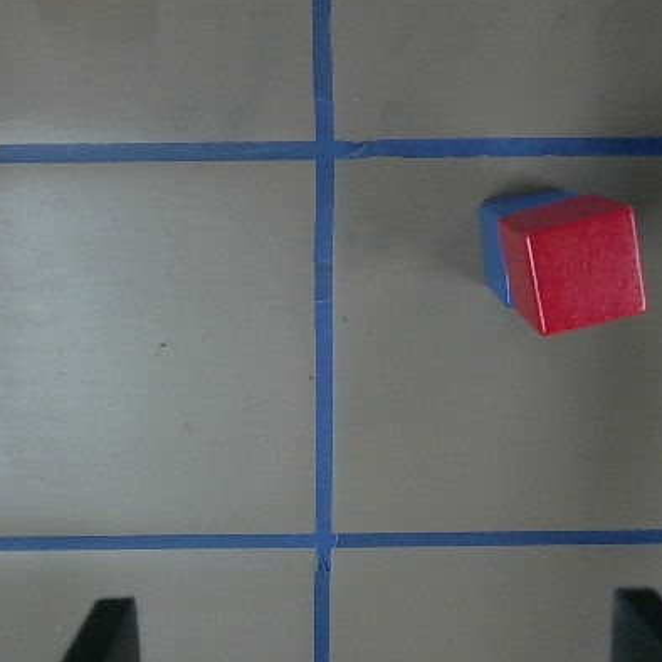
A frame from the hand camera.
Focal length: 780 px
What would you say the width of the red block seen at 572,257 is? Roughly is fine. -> 2 inches
